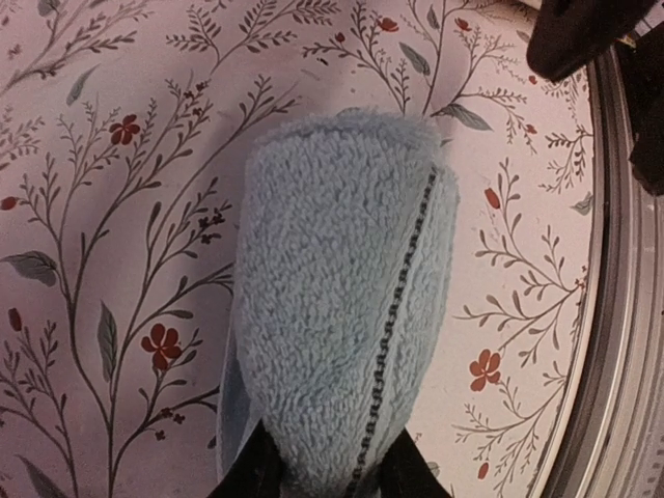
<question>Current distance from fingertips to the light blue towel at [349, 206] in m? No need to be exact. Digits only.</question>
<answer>0.06</answer>
